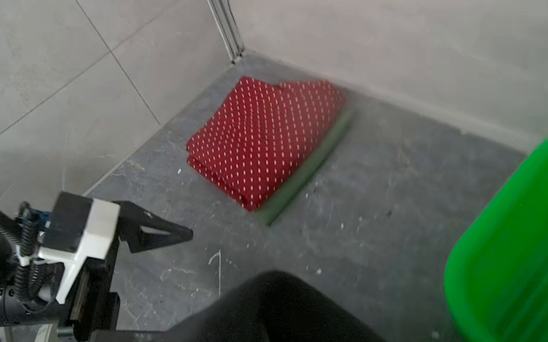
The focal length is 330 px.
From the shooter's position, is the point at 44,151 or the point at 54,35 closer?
the point at 54,35

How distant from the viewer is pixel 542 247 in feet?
1.271

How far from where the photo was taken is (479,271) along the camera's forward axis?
341mm

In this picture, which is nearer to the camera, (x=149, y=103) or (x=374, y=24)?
(x=374, y=24)

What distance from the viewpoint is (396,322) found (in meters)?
0.404

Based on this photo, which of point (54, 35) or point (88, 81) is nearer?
point (54, 35)

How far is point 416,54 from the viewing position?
19.95 inches

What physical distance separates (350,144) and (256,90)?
184 millimetres

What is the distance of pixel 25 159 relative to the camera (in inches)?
25.15

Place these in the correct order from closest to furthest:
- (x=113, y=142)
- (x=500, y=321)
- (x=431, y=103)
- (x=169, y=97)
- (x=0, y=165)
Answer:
(x=500, y=321) < (x=431, y=103) < (x=0, y=165) < (x=113, y=142) < (x=169, y=97)

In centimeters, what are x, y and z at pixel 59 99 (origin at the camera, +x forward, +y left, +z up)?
(63.7, 44.4, 13.7)

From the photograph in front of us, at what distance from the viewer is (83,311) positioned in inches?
11.02

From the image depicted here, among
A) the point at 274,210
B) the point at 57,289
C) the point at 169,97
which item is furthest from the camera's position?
the point at 169,97

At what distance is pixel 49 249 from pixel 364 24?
1.677 ft

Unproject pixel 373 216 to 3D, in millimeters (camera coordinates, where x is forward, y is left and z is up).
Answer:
(482, -134, -56)

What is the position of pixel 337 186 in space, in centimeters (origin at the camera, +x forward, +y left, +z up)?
(52.5, -9.4, -1.9)

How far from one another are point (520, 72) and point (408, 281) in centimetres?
27.1

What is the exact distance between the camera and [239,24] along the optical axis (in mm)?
803

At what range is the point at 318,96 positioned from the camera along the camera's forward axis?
549mm

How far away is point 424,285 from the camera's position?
1.369ft

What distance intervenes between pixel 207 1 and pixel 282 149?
0.477 metres

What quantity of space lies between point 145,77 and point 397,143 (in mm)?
559

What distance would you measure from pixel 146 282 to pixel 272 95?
0.351 metres
